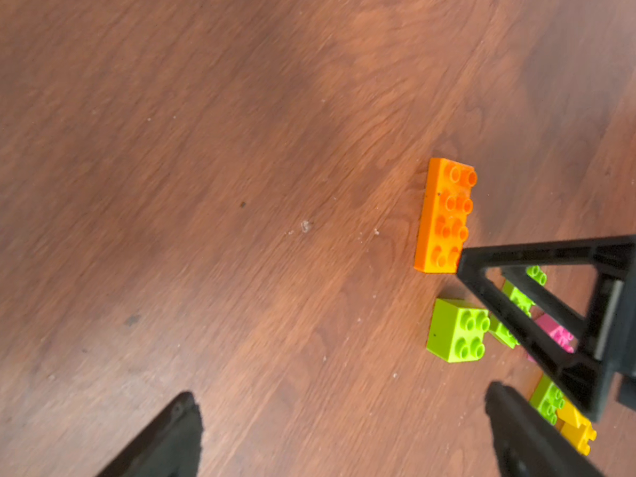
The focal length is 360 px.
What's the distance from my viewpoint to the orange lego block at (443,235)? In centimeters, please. 21.5cm
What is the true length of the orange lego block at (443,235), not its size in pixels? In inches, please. 2.5in
